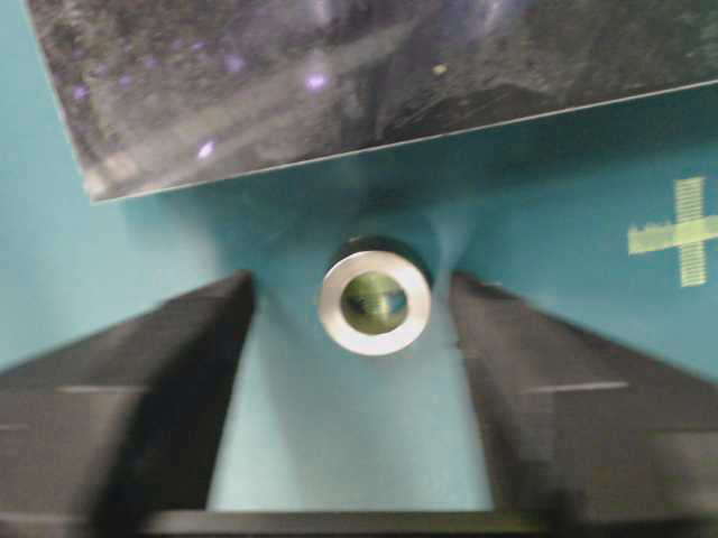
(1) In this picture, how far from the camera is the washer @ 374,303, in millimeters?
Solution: 167 millimeters.
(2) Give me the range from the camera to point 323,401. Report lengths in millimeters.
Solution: 179 millimeters.
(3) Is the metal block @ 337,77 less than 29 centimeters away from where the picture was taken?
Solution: Yes.
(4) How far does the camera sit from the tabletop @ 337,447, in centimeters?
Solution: 18.4 centimeters.
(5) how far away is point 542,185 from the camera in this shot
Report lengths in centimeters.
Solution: 15.5 centimeters.
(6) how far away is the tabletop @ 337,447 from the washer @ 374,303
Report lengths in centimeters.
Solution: 4.2 centimeters.
